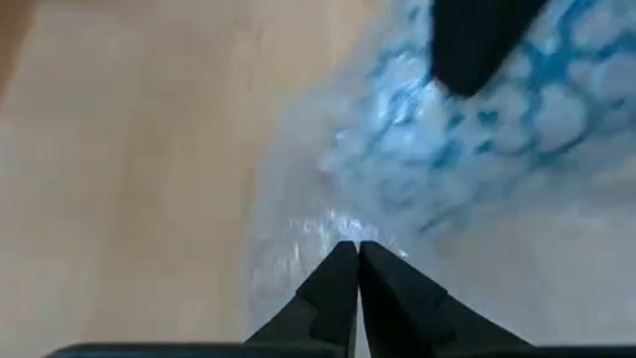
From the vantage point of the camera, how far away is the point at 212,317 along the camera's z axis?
0.458 feet

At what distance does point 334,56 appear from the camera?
20.6 centimetres

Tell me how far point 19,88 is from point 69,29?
34 mm

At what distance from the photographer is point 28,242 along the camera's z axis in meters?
0.133

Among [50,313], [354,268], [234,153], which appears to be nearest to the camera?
[354,268]

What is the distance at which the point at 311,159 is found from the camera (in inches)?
6.96

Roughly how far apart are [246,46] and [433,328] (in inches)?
6.47

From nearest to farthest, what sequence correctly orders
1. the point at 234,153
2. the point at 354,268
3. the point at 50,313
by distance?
the point at 354,268 < the point at 50,313 < the point at 234,153

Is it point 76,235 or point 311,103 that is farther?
point 311,103

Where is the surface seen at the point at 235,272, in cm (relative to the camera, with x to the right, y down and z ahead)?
(-3.0, 3.4, 14.9)

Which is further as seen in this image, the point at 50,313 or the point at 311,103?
the point at 311,103

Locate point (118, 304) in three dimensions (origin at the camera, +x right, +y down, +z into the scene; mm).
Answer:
(-66, 42, 133)

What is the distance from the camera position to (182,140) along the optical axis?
163mm

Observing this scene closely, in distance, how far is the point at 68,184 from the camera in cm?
14.4

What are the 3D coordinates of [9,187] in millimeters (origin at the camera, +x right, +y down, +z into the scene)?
(-105, 3, 138)

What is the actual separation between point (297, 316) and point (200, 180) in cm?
10.5

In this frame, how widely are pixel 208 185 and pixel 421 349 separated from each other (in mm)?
117

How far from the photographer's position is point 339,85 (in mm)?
199

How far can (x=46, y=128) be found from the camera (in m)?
0.149

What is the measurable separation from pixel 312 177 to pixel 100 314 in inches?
3.63

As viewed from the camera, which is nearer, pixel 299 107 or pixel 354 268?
pixel 354 268

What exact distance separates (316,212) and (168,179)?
2.32 inches

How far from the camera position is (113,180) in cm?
14.9
